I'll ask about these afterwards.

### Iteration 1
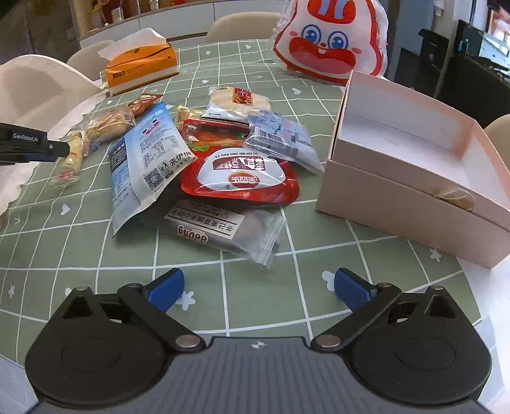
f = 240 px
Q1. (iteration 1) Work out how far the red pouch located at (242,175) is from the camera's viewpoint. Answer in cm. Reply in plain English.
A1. Looking through the camera, the red pouch located at (242,175) is about 17.9cm away.


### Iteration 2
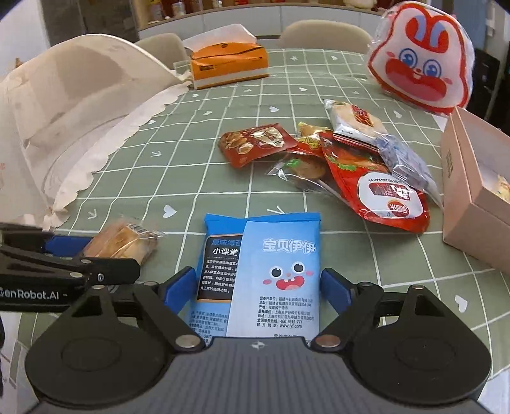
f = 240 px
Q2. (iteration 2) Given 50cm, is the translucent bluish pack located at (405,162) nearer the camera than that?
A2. yes

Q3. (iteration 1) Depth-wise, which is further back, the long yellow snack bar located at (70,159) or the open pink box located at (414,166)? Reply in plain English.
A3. Measured from the camera, the farther of the long yellow snack bar located at (70,159) and the open pink box located at (414,166) is the long yellow snack bar.


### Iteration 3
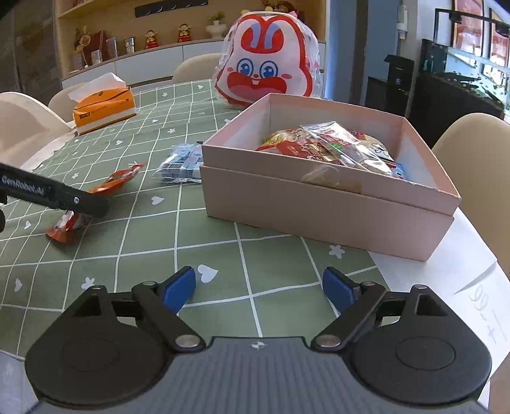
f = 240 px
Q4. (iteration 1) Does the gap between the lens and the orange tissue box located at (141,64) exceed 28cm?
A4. yes

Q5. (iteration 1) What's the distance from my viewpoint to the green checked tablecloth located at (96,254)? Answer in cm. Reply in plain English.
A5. In camera coordinates, the green checked tablecloth located at (96,254) has a depth of 16.1cm.

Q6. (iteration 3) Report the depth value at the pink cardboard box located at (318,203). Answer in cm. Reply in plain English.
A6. The camera is separated from the pink cardboard box located at (318,203) by 16.4cm.

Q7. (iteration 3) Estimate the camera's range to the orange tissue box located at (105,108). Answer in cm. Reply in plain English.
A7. From the lens, the orange tissue box located at (105,108) is about 42.4cm away.

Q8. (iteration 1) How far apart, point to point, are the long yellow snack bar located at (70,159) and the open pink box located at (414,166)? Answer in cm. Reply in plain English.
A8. Between the long yellow snack bar located at (70,159) and the open pink box located at (414,166), the distance is 33.9cm.

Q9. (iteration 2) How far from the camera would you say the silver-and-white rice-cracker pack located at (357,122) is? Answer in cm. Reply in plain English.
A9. The silver-and-white rice-cracker pack located at (357,122) has a depth from the camera of 24.2cm.

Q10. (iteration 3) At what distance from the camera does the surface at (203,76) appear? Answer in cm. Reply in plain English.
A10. The distance between the lens and the surface at (203,76) is 81.3cm.

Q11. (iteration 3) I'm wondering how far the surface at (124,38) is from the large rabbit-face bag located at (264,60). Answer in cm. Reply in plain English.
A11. A string stretched from the large rabbit-face bag located at (264,60) to the surface at (124,38) would measure 144.6cm.

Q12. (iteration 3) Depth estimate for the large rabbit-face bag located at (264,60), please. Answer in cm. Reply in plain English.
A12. The large rabbit-face bag located at (264,60) is at a depth of 37.2cm.

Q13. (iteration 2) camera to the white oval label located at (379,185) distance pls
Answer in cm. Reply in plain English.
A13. The distance between the camera and the white oval label located at (379,185) comes out to 17.5cm.

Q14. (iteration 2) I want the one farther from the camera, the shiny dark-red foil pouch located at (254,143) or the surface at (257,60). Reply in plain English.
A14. Between the shiny dark-red foil pouch located at (254,143) and the surface at (257,60), the more distant from the lens is the surface at (257,60).

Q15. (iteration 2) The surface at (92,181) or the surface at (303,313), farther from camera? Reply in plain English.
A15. Comparing how far the surface at (92,181) and the surface at (303,313) are from the camera, the farther is the surface at (92,181).

